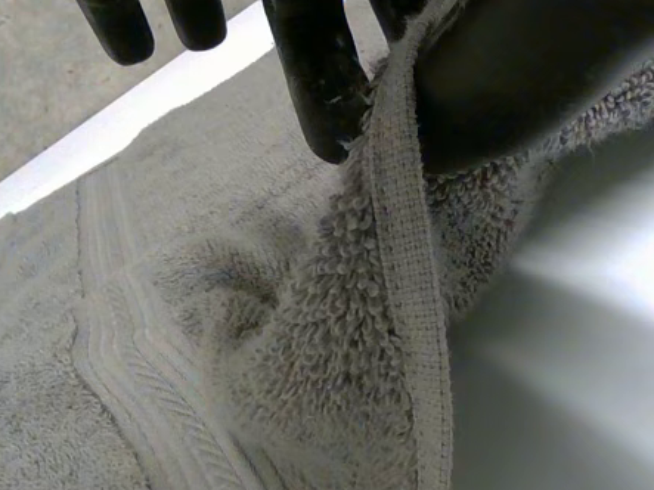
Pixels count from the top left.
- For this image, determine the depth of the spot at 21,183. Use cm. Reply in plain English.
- The camera is separated from the spot at 21,183 by 60 centimetres.
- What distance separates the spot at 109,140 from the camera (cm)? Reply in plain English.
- Relative to the camera, the spot at 109,140 sits at a depth of 59 centimetres.
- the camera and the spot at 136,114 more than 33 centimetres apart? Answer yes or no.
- Yes.
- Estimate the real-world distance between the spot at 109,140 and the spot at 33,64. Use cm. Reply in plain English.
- The 3D distance between the spot at 109,140 and the spot at 33,64 comes to 13 centimetres.
